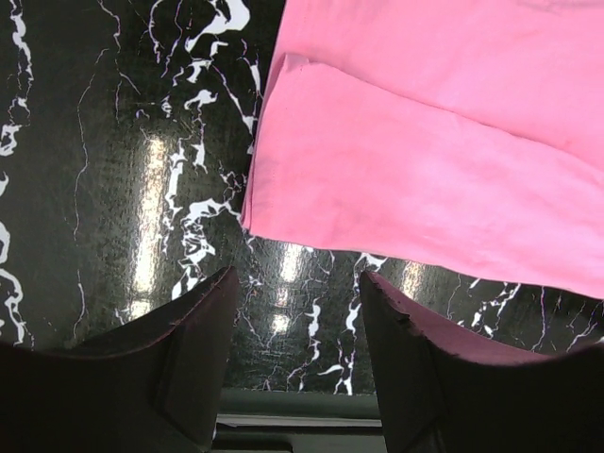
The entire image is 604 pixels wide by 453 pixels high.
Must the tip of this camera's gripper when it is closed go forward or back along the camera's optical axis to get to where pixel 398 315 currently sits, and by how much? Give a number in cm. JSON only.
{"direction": "back", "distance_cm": 5.5}

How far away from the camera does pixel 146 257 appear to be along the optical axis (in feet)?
0.891

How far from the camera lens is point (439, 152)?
0.295 meters

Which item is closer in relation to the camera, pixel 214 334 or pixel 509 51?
pixel 214 334

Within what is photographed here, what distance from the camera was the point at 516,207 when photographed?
32.1cm

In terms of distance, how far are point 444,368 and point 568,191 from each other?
34.5 centimetres

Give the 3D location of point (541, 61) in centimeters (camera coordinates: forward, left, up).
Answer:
(29.3, -19.2, 13.5)

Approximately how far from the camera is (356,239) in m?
0.291

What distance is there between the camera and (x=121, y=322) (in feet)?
0.918

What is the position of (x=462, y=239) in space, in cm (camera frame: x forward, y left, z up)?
(31.9, -13.9, -0.8)

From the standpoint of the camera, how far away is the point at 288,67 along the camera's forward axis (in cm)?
24.5

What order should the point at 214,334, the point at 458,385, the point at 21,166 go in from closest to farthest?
1. the point at 458,385
2. the point at 214,334
3. the point at 21,166

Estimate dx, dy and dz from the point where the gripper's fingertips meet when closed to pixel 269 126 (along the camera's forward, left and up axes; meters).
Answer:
(0.106, 0.022, 0.091)

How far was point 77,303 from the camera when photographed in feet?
0.886

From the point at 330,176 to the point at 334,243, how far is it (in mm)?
52

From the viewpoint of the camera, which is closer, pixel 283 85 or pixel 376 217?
pixel 283 85

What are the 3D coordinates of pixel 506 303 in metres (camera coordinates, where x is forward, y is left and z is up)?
(0.346, -0.192, -0.070)

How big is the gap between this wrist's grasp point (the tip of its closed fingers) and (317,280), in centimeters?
15.6

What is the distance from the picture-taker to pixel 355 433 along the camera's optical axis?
34.9cm

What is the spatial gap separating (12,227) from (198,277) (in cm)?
12.9

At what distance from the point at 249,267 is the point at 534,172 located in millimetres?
257

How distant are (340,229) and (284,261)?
0.051m

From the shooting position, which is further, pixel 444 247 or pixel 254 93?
pixel 444 247

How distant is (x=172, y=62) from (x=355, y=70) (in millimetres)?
127

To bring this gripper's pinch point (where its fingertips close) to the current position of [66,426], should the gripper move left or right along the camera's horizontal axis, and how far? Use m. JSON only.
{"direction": "left", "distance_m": 0.030}

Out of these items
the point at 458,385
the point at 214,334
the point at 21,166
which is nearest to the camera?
the point at 458,385

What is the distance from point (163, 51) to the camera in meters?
0.241
